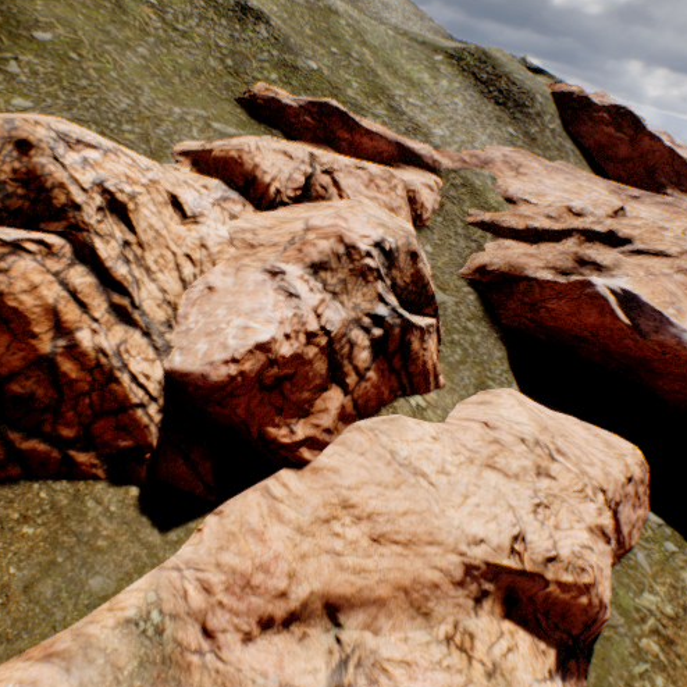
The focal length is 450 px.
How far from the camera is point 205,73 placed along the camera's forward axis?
33.6 meters

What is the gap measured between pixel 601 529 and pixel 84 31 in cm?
4088

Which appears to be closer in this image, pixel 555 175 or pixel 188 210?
pixel 188 210

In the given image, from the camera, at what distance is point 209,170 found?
82.7 feet

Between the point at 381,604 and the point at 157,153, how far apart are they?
25277 millimetres

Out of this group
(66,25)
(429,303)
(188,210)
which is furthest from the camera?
(66,25)

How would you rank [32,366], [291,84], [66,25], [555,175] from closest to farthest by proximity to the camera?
[32,366] < [66,25] < [291,84] < [555,175]

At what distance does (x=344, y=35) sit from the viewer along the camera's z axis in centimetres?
4965

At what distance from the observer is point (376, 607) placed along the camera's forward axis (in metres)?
15.4

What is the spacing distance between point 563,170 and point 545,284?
28334 millimetres

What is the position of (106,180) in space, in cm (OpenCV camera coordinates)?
(-903, -622, 1596)

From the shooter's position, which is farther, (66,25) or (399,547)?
(66,25)

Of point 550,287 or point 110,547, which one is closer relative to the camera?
point 110,547

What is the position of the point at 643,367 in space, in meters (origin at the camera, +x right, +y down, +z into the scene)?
(19.43, 1.52, 31.04)

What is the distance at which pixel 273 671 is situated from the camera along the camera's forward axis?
527 inches

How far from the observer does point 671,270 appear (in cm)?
3411

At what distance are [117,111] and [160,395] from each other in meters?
19.6

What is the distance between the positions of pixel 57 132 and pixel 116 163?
2246 millimetres

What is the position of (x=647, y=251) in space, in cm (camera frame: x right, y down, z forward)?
(2328, -723, 3636)

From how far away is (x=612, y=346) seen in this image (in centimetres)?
3021

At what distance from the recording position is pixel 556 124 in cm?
6211

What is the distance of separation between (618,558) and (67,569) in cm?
2452

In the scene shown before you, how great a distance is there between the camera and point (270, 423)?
17043 millimetres
